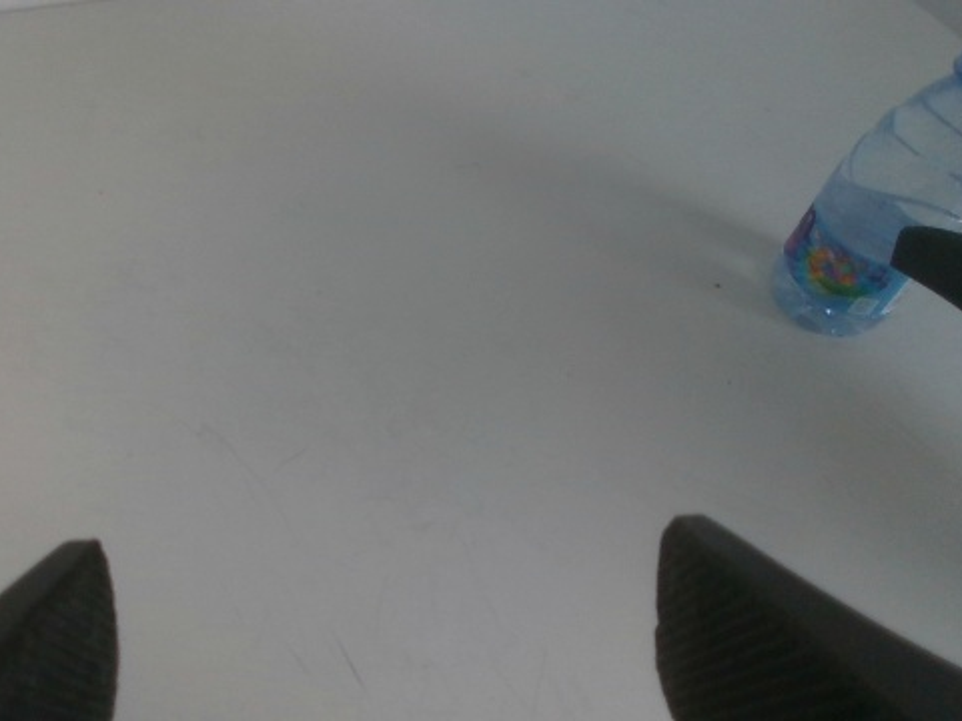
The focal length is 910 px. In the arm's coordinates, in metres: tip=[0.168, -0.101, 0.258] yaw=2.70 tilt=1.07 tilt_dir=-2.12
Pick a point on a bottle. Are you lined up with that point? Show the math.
Bottle: pixel (916, 171)
Where the gripper would land, going straight down: below the image
Gap right in the image ≈ 0.267 m
Gap up in the image ≈ 0.269 m
Image right, in the arm's axes = (cos(yaw), sin(yaw)) = (cos(2.70), sin(2.70)) = (-0.904, 0.427)
Image up, in the arm's axes = (-sin(yaw), cos(yaw)) = (-0.427, -0.904)
Move = gap right × image right + gap up × image up = 0.267 × (-0.904, 0.427) + 0.269 × (-0.427, -0.904) = (-0.356, -0.129) m
Target = tip + move = (0.168, -0.101) + (-0.356, -0.129) = (-0.188, -0.230) m
Distance to move = √((-0.356)² + (-0.129)²) = 0.379 m
Lined up (within 0.02 m)? 0.379 ≥ 0.02, so no
